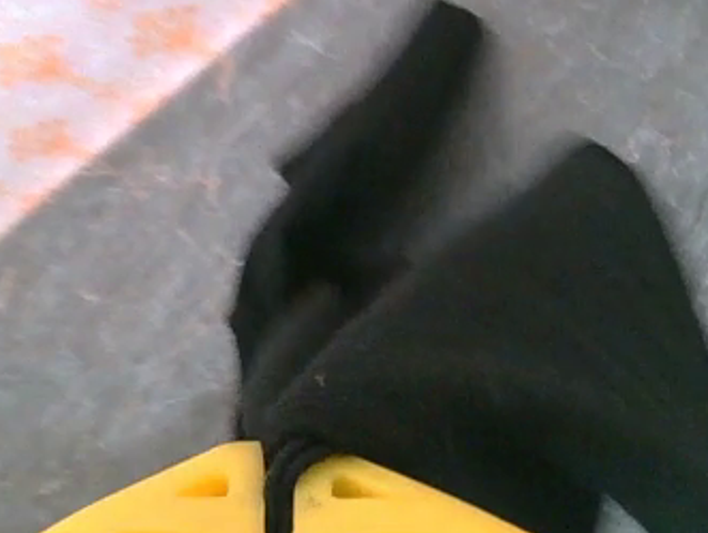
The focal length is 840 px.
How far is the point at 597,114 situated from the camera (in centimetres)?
42.8

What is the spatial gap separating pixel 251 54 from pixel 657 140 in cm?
27.9

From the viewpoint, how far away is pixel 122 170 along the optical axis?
2.032 feet

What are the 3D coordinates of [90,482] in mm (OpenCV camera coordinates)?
(-185, 150, 590)

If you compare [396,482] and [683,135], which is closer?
[396,482]

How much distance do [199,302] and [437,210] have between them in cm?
18.1

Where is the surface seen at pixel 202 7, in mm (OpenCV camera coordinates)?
(-103, -176, 549)

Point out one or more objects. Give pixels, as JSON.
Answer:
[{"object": "t-shirt", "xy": [514, 352]}]

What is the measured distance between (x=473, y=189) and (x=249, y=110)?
0.179m

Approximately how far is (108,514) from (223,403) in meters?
0.469

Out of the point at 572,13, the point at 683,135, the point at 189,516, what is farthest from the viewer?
the point at 572,13

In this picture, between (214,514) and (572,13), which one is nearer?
(214,514)

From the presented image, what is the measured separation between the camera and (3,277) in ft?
2.239

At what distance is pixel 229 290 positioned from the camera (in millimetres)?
545

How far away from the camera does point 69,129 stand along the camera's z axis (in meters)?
0.619

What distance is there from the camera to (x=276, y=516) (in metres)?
0.077

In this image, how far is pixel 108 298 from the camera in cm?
60.7

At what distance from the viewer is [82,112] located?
0.606m
